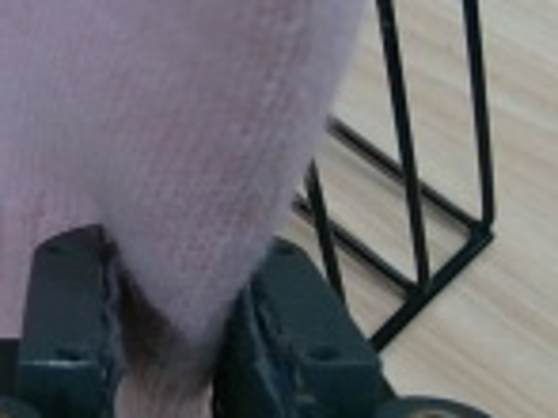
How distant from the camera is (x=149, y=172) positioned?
0.088m

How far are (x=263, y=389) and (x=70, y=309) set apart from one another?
0.82 inches

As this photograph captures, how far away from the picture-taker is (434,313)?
0.248 meters

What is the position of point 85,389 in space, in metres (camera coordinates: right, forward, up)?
(-0.018, 0.073, -0.016)

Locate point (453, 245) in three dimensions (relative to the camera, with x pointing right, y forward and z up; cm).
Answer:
(5.0, 26.1, -1.1)

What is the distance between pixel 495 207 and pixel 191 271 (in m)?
0.182

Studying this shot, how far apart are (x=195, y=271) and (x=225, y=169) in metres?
0.013

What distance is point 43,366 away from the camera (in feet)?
0.237

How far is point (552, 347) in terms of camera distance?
24.8 centimetres

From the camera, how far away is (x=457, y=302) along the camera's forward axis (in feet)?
0.825

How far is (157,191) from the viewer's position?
0.088 metres

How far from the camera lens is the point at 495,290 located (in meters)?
0.256

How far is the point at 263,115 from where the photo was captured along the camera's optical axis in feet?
0.269

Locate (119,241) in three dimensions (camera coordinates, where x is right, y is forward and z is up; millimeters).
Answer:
(-19, 95, -4)

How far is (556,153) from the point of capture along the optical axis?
0.287 metres
